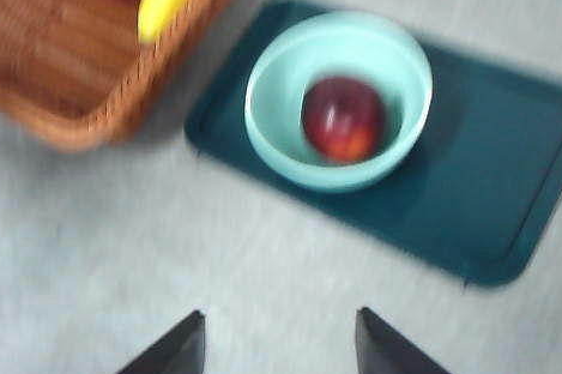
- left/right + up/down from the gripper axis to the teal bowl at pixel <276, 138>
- 0.2 cm to the left; 2.6 cm down.
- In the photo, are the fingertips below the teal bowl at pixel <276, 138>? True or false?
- True.
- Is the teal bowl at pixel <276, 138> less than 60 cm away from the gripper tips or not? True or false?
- True.
